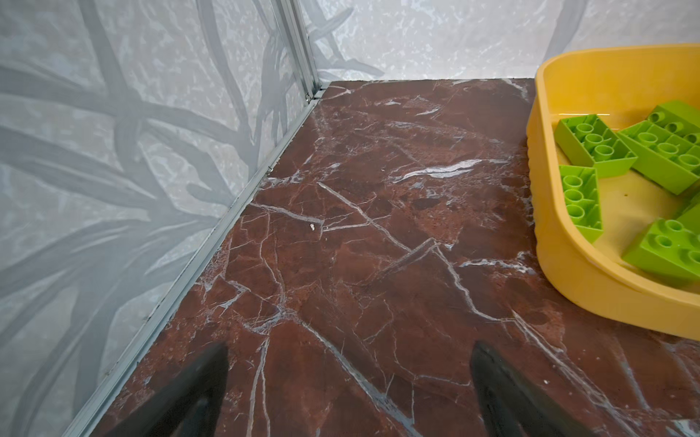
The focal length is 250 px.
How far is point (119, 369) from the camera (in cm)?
25.5
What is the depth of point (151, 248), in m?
0.290
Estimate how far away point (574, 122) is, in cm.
25.0
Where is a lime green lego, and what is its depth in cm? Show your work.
Pixel: (591, 146)
Endpoints: (564, 119), (619, 175)
Size in pixels = sqrt((619 - 564)^2 + (175 - 119)^2) = 78 px
Real size ≈ 7.1 cm
Depth = focal length * real size / size in pixels = 250 * 7.1 / 78 = 22.8 cm
